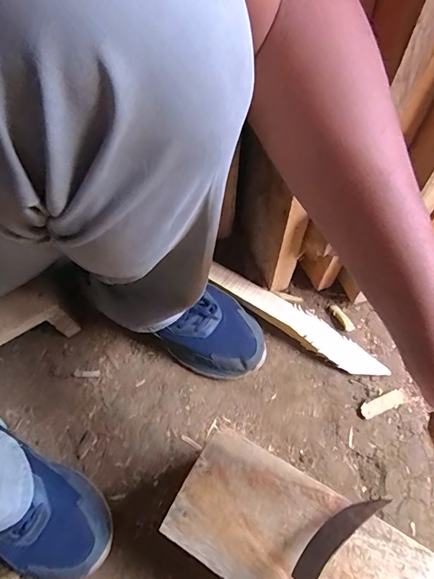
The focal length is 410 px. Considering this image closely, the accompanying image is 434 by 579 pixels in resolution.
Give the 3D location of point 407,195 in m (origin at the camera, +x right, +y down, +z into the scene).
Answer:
(0.110, -0.054, 0.234)

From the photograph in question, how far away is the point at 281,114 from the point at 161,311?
0.792ft

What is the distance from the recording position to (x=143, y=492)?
51.1 centimetres

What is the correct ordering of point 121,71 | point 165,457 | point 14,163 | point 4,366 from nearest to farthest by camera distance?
point 121,71 < point 14,163 < point 165,457 < point 4,366

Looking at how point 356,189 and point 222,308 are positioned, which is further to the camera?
point 222,308

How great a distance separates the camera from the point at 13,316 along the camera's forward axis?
50.4 centimetres

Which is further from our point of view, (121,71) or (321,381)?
(321,381)

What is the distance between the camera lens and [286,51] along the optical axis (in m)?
0.232

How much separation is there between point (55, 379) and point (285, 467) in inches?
13.92

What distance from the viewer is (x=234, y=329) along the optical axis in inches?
21.90

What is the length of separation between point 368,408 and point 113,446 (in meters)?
0.343

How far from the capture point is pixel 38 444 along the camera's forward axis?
0.542 m

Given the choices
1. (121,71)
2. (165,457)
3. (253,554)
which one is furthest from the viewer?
(165,457)

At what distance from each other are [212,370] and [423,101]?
0.390 metres

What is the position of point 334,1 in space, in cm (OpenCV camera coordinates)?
(6.5, -15.8, 23.0)

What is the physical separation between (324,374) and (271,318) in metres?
0.109

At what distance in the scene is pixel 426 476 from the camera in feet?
1.600

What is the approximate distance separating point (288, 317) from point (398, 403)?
0.188 meters

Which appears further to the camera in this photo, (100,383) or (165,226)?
(100,383)

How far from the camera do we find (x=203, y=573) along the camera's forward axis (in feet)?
1.521

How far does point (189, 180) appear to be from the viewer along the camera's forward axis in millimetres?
209

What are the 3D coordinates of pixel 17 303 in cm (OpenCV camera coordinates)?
(-24.2, 1.8, 50.7)

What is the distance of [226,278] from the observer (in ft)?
1.992
